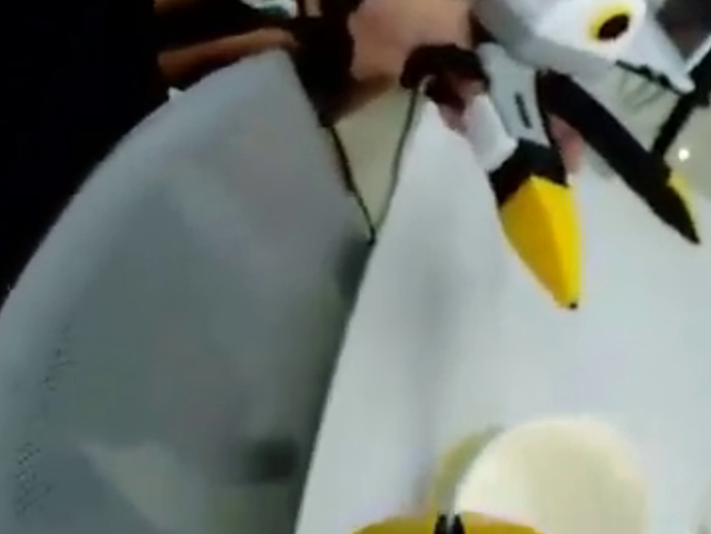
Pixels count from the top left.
which of pixel 215,453 and pixel 292,143 does the camera see from farther away
A) pixel 292,143 B) pixel 215,453
Answer: A
depth from camera for pixel 477,364
A) 49.2 centimetres B) 28.3 centimetres
Answer: B
Estimate how far pixel 153,251 lies from pixel 376,16 in the physical scene.
A) 18.1 centimetres B) 28.3 centimetres
Answer: A
So how far away from us is pixel 547,16 in this picture?
A) 5.1 centimetres B) 9.0 centimetres C) 2.9 centimetres D) 15.8 centimetres
Answer: D
What's the camera's distance to pixel 376,16?
A) 6.6 centimetres B) 12.2 centimetres C) 22.6 centimetres D) 3.5 centimetres
Answer: C
In terms of distance from the camera, does pixel 294,304 exceed pixel 153,251?
A) Yes B) No
Answer: A
I need the actual distance from pixel 215,453 to pixel 547,16, not the on-screen one.
A) 29.2 centimetres B) 13.6 centimetres C) 6.4 centimetres D) 62.5 centimetres
Answer: A
